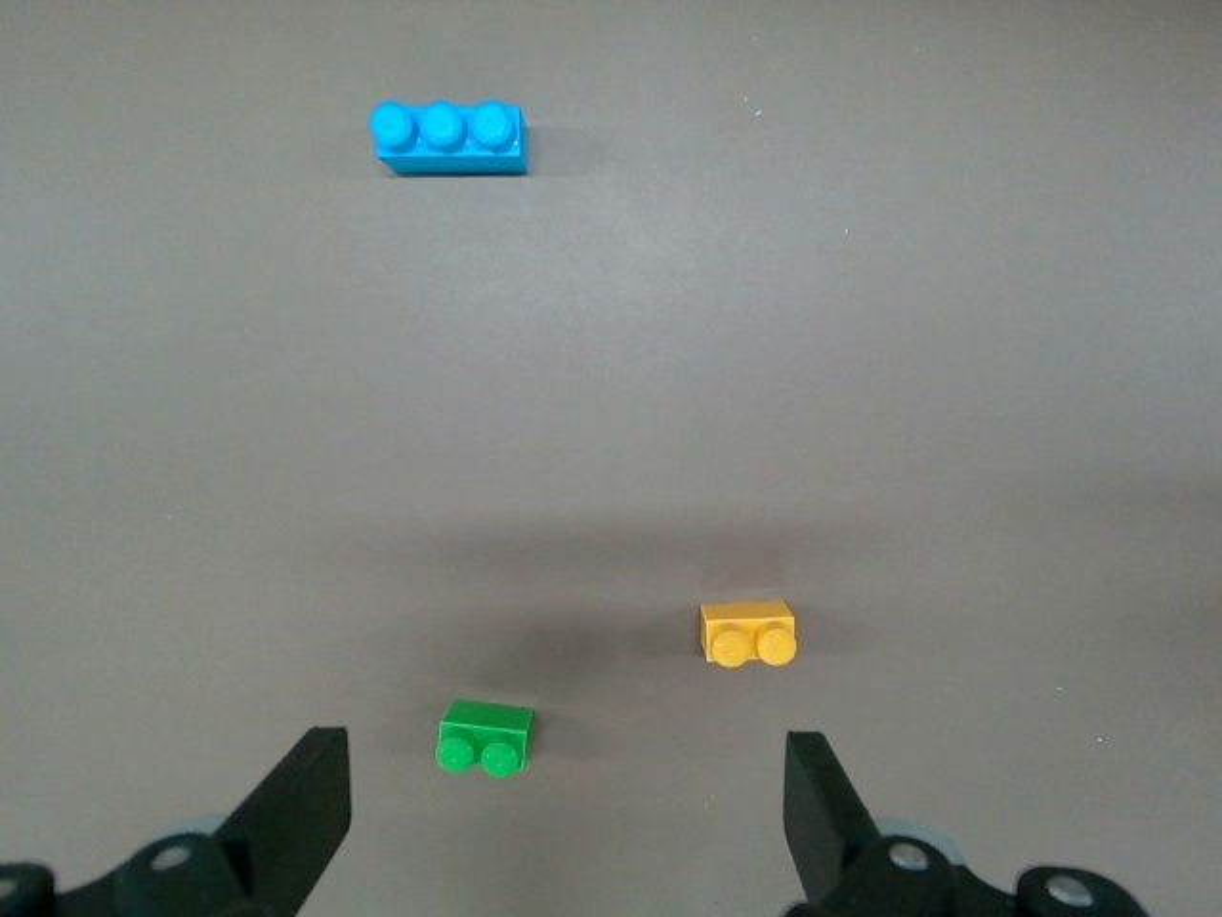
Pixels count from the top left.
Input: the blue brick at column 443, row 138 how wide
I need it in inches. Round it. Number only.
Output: 2
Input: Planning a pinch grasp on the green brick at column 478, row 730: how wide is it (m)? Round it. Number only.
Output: 0.04
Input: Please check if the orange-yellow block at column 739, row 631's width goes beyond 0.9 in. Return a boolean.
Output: true
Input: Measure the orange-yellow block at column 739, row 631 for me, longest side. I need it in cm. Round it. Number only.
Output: 6
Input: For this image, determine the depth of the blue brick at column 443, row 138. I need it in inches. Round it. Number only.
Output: 18
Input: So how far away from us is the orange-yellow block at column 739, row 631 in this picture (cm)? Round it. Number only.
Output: 51
